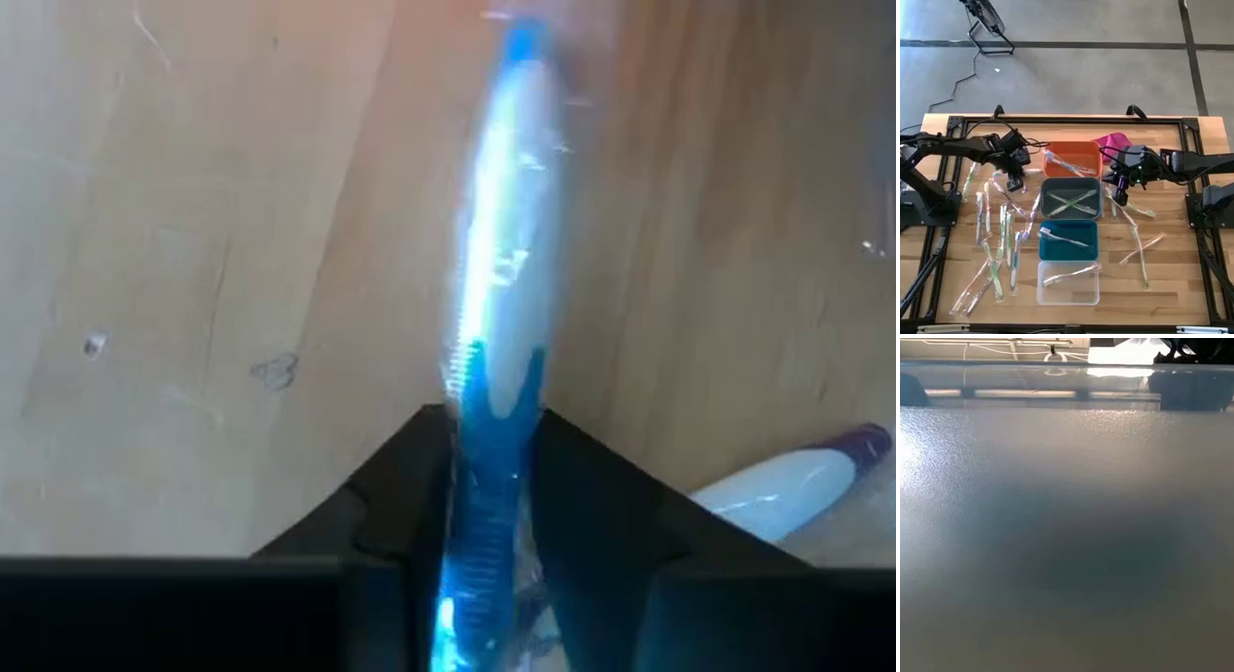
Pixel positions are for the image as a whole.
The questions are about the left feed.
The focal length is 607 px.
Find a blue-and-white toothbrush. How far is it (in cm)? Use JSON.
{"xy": [504, 223], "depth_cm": 9.3}
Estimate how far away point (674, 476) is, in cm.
10.5
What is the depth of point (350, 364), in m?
0.103
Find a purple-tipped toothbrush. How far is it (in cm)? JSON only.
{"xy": [801, 475], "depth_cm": 10.1}
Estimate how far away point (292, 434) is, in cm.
10.2
